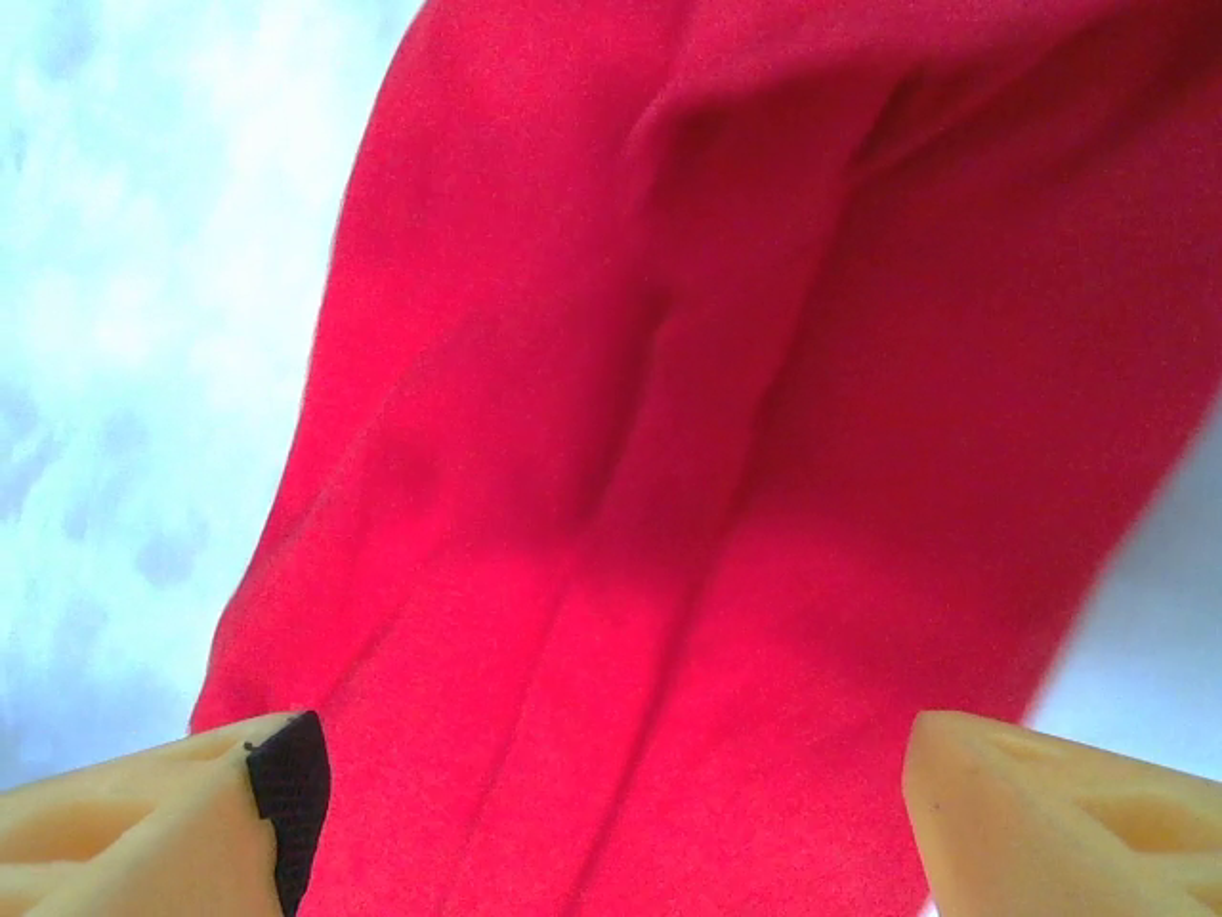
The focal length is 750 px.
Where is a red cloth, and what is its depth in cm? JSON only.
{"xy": [770, 344], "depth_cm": 14.2}
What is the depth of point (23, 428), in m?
0.243
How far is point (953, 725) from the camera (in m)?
0.084
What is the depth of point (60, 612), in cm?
23.0
